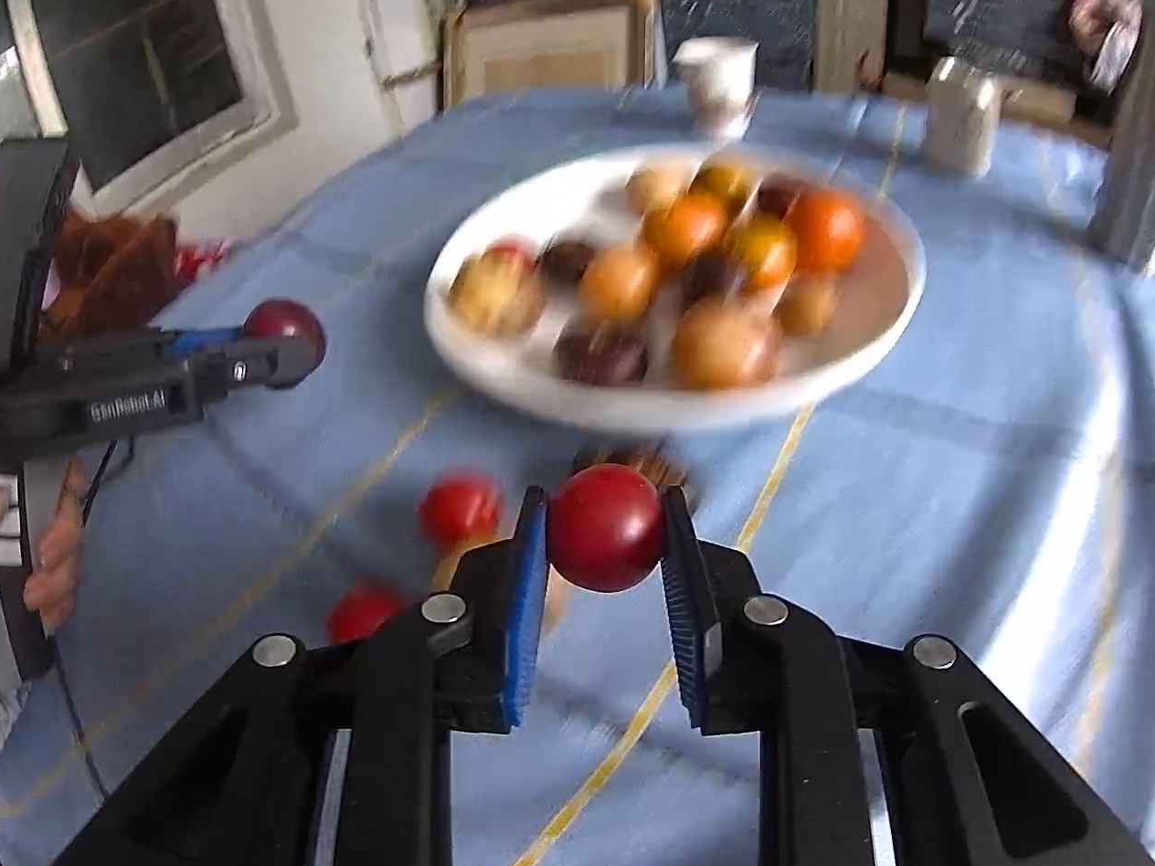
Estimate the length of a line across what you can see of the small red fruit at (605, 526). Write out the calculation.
Actual size ≈ 2.8 cm
Edge pixels: (602, 592), (608, 463)
Size in pixels = √((608 - 602)² + (592 - 463)²) = 129 px
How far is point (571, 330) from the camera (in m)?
0.251
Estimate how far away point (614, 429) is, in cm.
23.6
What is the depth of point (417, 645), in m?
0.067
